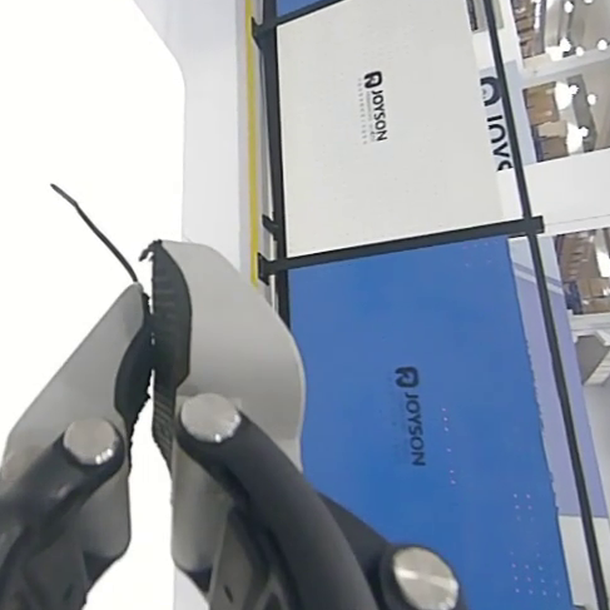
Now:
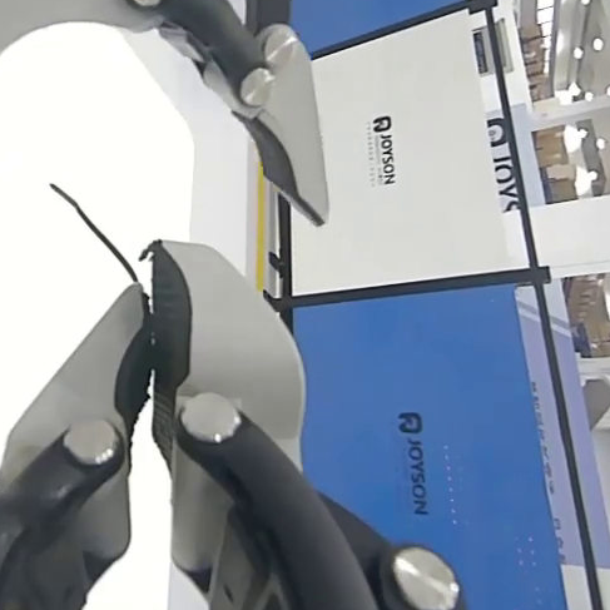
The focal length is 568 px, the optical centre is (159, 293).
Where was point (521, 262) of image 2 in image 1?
[515, 214]
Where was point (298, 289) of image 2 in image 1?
[292, 251]
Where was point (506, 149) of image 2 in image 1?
[499, 108]
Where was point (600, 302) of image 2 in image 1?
[592, 259]
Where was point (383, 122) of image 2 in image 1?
[374, 77]
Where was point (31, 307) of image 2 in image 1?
[25, 240]
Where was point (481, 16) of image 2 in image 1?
out of view
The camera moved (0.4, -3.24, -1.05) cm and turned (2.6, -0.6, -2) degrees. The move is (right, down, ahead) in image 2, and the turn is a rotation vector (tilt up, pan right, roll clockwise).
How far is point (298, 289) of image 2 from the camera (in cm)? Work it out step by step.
In image 1: (292, 251)
Lens distortion: small
Corrected for the turn = (292, 251) rotated by (-2.6, 0.6, 2) degrees = (299, 282)
Shift in y = 282 - 289 = -7 px, too small to triangulate
Estimated depth: about 263.9 cm
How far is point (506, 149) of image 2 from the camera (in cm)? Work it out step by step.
In image 1: (499, 108)
Lens distortion: small
Corrected for the turn = (499, 108) rotated by (-2.6, 0.6, 2) degrees = (508, 147)
Shift in x = 508 - 506 = 2 px, too small to triangulate
Estimated depth: about 233.8 cm
